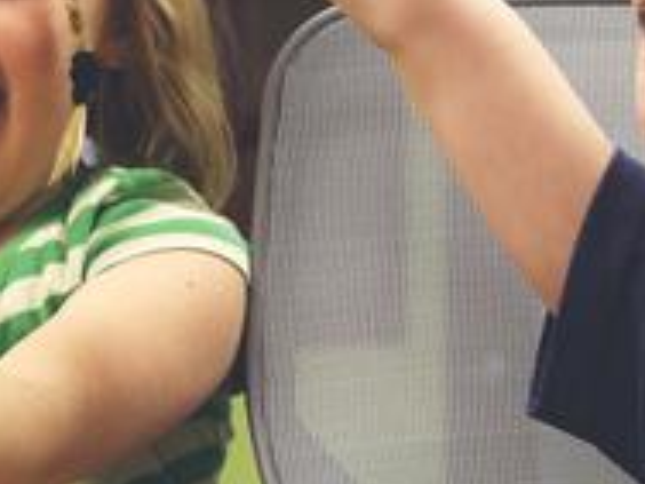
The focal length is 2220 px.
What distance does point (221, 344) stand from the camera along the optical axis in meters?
1.15

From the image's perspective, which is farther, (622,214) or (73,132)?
(73,132)

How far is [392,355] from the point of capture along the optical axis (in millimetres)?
1188

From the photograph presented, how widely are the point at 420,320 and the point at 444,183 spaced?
77mm

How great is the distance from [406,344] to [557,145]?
0.21 metres

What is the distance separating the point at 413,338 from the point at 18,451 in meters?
0.28

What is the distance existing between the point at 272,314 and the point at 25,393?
0.22 m

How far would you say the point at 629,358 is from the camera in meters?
1.00

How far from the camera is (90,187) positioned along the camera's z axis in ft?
4.00

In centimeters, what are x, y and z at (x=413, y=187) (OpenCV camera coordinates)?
(5, -3, 121)

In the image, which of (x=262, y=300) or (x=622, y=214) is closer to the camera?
(x=622, y=214)

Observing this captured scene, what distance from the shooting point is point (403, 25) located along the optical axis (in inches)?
40.7

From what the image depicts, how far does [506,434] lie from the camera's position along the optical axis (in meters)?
1.19

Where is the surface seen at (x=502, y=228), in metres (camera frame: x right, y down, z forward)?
(0.08, -0.01, 1.04)

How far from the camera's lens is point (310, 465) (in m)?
1.20

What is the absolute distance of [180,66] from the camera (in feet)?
4.26

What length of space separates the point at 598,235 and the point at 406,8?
0.14 meters

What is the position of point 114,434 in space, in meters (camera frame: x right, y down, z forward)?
(-0.10, 0.09, 1.06)

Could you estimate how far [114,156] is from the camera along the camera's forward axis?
1317 millimetres

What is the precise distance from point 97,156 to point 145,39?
83 millimetres

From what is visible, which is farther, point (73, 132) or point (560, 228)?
point (73, 132)
